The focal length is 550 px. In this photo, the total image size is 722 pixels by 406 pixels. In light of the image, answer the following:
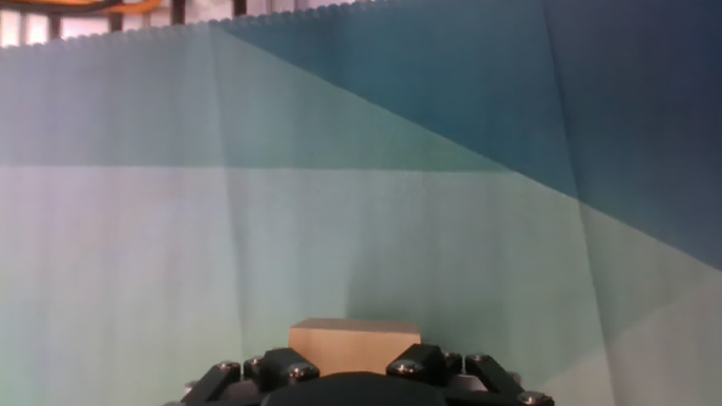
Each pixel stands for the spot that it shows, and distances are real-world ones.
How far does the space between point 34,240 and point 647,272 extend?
37.4 centimetres

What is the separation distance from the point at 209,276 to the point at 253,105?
110 mm

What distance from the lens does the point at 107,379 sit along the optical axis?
1.090ft

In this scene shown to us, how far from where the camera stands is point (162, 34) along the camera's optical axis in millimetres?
353

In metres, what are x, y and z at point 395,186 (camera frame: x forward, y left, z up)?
(0.340, -0.022, 0.010)

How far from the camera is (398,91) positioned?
0.346 meters

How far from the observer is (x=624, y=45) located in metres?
0.346

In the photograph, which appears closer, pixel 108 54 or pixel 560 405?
pixel 560 405

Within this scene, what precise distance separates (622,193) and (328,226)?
181 millimetres

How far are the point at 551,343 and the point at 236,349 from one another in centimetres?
18.9

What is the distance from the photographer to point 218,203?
34.1 cm

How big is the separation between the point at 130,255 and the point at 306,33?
177 mm

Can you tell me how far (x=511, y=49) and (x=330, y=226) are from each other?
160 millimetres

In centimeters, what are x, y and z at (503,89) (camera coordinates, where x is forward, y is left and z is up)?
(34.5, -9.0, 7.1)

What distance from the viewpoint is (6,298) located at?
0.338 meters

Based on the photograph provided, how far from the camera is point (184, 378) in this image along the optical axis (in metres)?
0.331

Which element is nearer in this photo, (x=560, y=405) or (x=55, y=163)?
(x=560, y=405)

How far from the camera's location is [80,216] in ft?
1.123

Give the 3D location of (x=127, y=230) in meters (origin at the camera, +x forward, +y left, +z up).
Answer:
(0.341, 0.144, -0.017)

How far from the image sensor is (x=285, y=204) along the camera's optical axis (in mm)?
340
